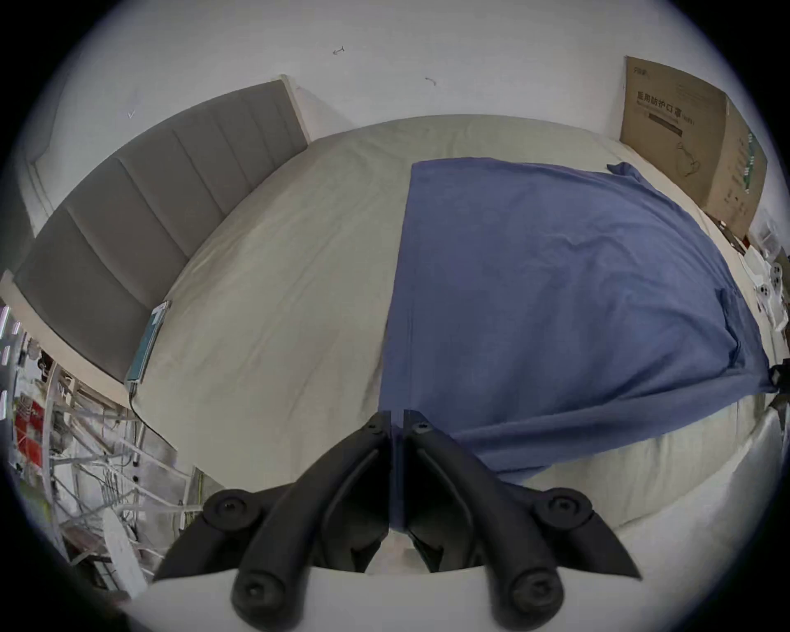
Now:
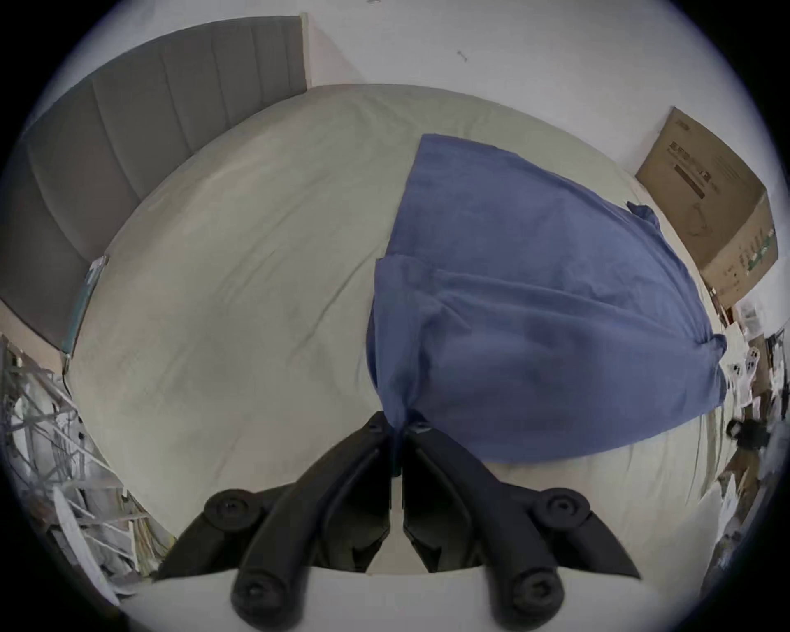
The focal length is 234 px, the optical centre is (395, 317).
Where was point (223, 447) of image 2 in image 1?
[296, 407]
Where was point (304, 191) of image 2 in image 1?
[332, 229]
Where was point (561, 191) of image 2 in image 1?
[536, 177]
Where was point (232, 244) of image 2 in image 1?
[286, 275]
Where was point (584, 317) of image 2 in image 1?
[567, 266]
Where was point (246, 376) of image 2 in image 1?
[312, 354]
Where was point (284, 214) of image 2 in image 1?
[321, 248]
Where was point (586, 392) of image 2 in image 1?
[581, 321]
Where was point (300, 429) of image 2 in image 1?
[355, 378]
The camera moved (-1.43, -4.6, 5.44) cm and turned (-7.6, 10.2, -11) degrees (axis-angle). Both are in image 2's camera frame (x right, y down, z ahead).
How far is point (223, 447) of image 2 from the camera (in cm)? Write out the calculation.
In image 1: (296, 407)
Lens distortion: too large to triangulate
Depth ~ 9.9 cm
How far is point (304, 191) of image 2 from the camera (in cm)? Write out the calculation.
In image 1: (332, 229)
Lens distortion: too large to triangulate
Depth ~ 20.4 cm
